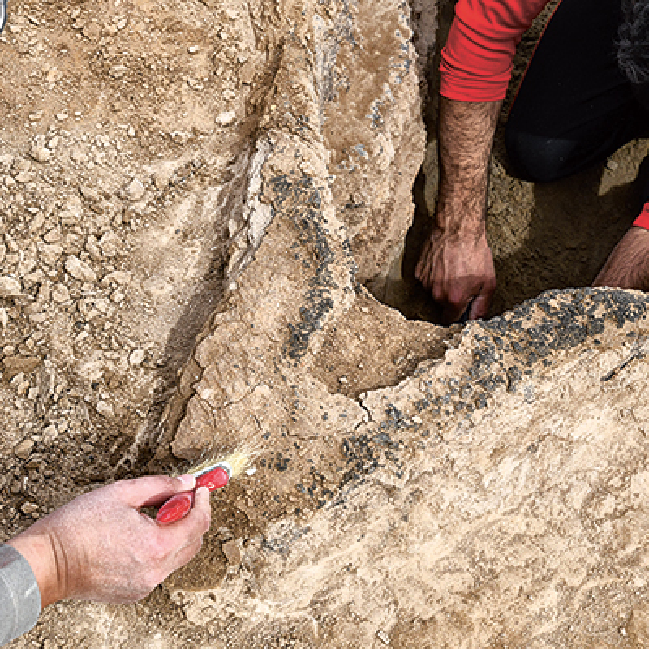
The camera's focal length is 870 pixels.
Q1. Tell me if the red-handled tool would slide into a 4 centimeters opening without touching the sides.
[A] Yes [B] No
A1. A

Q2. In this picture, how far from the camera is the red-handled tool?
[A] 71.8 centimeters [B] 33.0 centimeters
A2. A

